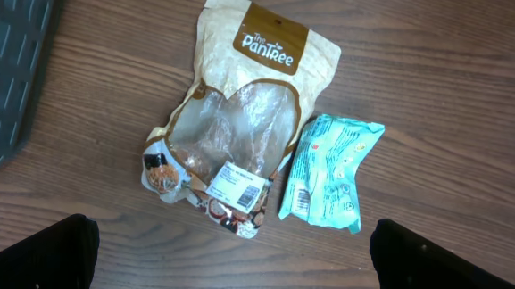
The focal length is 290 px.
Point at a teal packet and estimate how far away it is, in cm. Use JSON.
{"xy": [339, 138], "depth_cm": 28.5}
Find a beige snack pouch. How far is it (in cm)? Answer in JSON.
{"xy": [216, 154], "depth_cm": 27.3}
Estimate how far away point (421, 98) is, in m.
0.329
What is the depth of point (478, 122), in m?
0.334
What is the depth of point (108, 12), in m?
0.302
